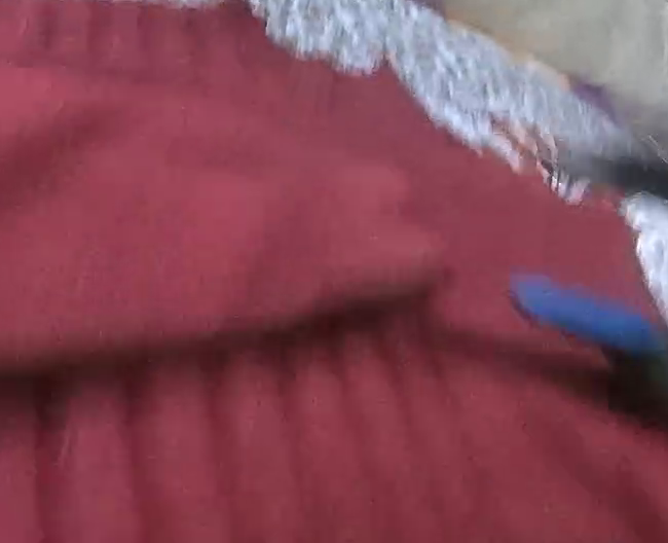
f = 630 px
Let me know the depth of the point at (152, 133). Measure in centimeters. 23.1 cm
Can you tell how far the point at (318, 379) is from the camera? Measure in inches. 7.7 in
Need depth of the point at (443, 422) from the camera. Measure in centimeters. 21.9 cm
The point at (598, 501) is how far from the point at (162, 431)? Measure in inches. 7.3 in
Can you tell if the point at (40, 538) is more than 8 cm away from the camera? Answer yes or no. yes
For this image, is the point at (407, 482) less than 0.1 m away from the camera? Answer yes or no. no
